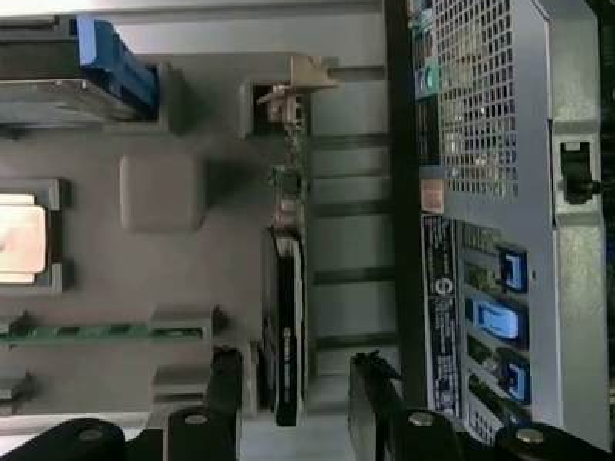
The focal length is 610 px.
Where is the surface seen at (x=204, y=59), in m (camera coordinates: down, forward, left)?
(-0.099, 0.343, 0.060)

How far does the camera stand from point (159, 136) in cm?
34.3

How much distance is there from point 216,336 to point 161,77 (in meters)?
0.15

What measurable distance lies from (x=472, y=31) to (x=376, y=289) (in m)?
0.17

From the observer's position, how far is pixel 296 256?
0.923 ft

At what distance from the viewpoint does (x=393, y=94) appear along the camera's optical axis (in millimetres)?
342

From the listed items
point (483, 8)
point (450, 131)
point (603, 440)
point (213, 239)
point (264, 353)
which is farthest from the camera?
point (213, 239)

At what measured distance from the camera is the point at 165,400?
13.61 inches

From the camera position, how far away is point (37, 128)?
13.14 inches

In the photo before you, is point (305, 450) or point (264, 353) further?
point (305, 450)

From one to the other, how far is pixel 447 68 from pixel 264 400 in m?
0.20

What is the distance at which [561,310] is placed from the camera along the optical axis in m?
0.20

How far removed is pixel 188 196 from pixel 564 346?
0.13 m

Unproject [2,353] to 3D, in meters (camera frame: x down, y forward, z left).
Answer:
(0.072, 0.346, 0.177)

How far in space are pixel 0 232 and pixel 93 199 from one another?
0.173 feet

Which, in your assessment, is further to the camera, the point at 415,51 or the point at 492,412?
the point at 415,51

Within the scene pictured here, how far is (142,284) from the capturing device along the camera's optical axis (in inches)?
13.86

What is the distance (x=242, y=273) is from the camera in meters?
0.36

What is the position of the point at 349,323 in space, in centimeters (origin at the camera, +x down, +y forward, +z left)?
(5.5, 37.2, -2.4)

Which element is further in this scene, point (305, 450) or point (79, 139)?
point (305, 450)

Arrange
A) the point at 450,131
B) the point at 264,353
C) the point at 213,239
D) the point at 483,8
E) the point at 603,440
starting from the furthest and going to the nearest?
the point at 213,239, the point at 264,353, the point at 450,131, the point at 483,8, the point at 603,440

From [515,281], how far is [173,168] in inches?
5.05

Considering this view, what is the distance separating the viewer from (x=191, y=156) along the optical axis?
0.691 ft
